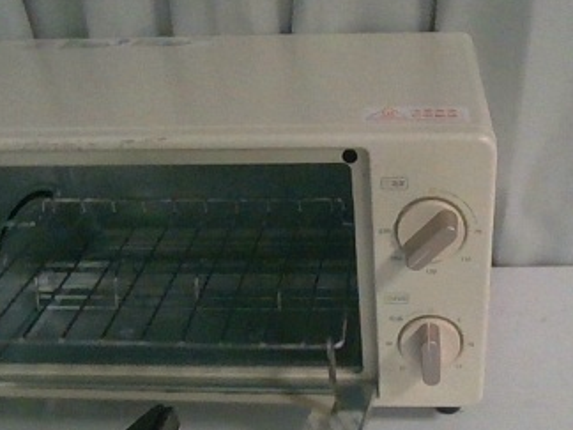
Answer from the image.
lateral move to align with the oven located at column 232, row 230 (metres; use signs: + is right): -0.119
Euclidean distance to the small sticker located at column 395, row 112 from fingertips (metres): 0.269
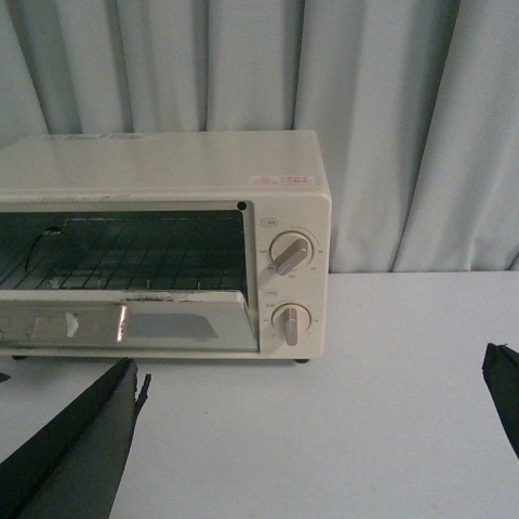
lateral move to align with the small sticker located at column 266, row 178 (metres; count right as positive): -0.003
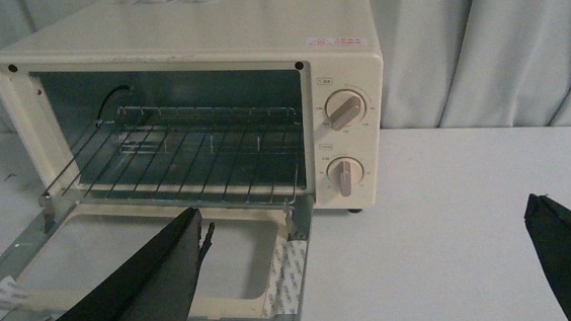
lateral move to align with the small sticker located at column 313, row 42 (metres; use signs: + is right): -0.011
